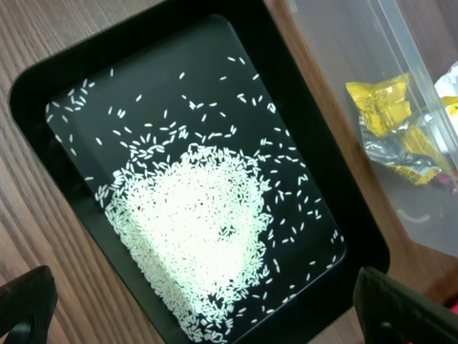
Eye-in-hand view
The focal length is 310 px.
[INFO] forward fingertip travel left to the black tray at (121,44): 167 mm
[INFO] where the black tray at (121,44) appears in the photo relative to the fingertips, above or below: above
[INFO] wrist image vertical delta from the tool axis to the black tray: 58 mm up
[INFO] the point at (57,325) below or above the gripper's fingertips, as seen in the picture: below
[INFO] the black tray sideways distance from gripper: 61 mm left
